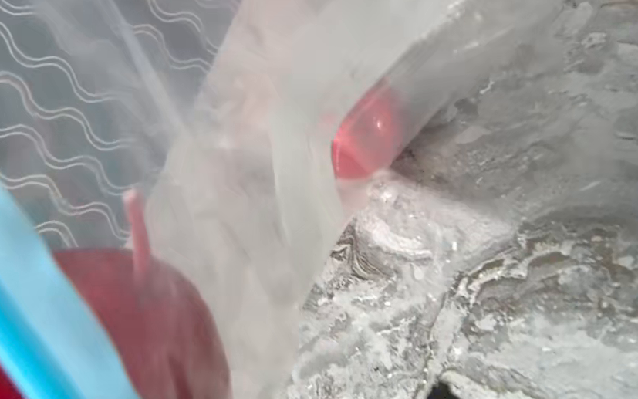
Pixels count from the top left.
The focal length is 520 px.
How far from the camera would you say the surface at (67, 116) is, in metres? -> Looks like 0.53 metres.
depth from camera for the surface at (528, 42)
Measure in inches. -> Depth: 12 inches.
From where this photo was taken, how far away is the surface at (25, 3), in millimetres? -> Depth: 481 millimetres.
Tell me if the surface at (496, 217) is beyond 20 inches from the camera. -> no
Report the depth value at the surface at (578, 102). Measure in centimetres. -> The depth is 27 centimetres.
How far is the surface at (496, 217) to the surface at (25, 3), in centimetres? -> They're about 48 centimetres apart.
